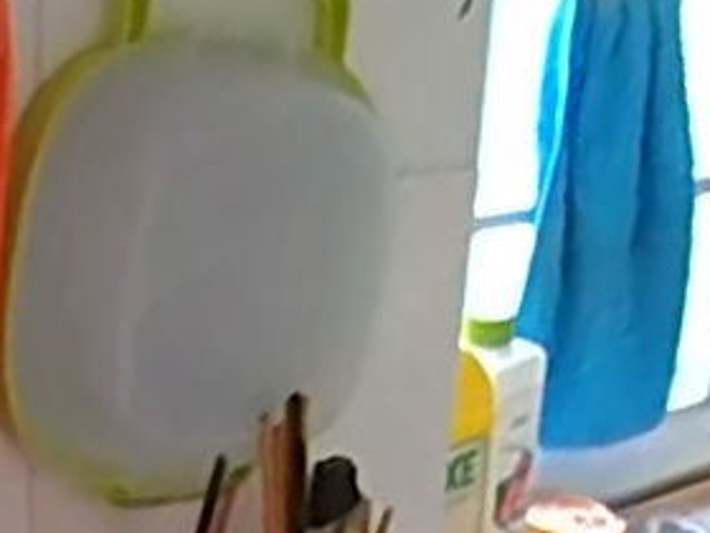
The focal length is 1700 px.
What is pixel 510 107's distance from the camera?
99.6cm

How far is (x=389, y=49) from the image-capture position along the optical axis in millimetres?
773

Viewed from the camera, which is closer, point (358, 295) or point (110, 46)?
point (110, 46)

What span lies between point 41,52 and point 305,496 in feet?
0.696

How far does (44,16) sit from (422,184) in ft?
0.728

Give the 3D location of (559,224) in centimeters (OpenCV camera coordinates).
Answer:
(12.2, -2.5, 101.6)

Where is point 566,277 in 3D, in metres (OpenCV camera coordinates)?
(0.129, 0.007, 1.027)

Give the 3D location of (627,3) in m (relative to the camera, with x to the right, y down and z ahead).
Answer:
(0.159, -0.153, 0.991)

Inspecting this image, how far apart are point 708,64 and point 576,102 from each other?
0.145 meters

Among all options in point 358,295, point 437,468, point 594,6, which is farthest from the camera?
point 594,6

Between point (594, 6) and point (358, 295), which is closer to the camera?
point (358, 295)

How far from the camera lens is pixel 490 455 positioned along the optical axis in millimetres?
942

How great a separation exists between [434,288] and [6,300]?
0.822 feet

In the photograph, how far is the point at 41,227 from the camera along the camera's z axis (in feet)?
2.053

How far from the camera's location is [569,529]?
1043 mm

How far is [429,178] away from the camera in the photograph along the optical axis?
2.606 feet

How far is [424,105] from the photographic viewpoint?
0.774 metres

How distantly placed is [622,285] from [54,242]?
50.2 centimetres

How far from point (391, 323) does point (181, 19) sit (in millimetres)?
229

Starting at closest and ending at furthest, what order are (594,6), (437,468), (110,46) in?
(110,46) → (437,468) → (594,6)

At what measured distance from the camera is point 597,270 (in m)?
1.036

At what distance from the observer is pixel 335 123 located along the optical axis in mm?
707
